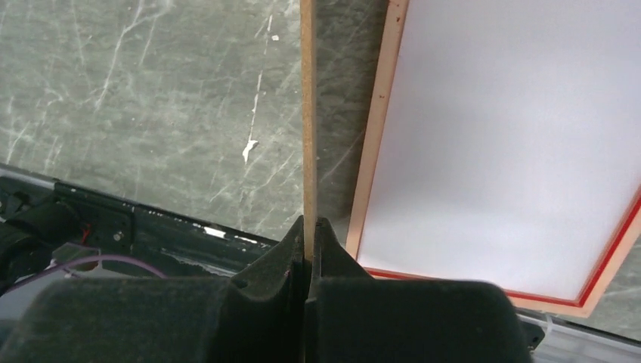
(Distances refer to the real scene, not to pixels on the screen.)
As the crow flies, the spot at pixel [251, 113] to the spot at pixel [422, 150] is 207 mm.
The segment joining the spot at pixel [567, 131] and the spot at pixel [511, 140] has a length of 59 mm.
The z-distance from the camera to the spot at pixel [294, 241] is 106 mm.
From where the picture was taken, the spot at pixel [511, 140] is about 372 mm away.
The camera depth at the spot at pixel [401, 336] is 30 mm.
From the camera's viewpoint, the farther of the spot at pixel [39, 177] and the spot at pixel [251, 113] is the spot at pixel [39, 177].
